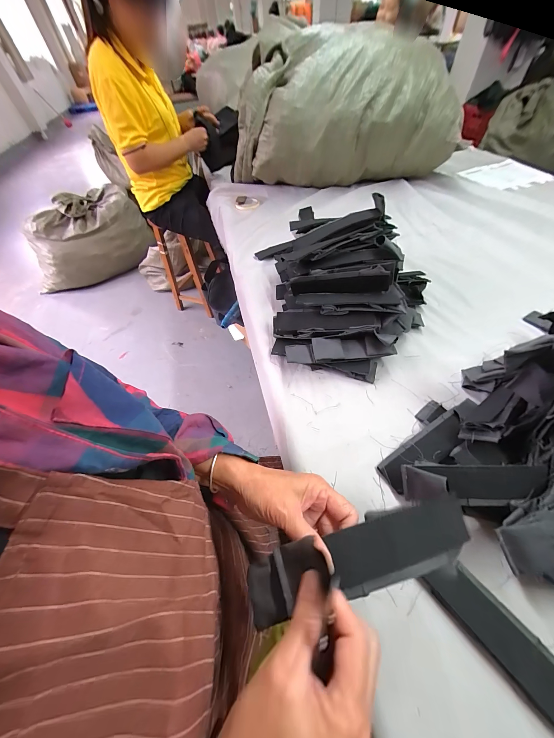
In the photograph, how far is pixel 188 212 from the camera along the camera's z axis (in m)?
1.14

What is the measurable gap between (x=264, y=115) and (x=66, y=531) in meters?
1.23

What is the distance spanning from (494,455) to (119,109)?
1.51 m

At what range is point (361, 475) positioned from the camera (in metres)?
0.38

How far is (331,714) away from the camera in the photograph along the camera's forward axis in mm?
144

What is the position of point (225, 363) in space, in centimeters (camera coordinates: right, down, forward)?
(-29.9, -3.5, 149.8)

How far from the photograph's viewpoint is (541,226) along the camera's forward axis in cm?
79.7

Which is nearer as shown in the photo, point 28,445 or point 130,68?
point 28,445

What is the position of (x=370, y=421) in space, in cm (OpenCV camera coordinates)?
(15.3, 8.7, 42.2)

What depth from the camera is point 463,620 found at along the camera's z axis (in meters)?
0.27

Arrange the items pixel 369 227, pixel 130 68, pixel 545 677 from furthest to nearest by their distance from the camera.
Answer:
pixel 130 68 → pixel 369 227 → pixel 545 677

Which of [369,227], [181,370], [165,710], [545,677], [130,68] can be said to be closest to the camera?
[165,710]

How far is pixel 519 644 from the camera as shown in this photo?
25.4 cm

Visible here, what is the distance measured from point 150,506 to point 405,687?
12.23 inches

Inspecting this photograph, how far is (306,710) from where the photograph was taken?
0.478ft

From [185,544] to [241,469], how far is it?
86 mm

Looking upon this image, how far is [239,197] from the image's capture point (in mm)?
1039

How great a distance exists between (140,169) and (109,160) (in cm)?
130.5

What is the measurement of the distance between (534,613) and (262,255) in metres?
0.82

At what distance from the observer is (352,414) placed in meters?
0.43

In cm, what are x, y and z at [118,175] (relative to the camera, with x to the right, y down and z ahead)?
(-127.2, -155.1, 205.3)

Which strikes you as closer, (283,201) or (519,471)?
(519,471)

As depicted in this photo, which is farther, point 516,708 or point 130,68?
point 130,68
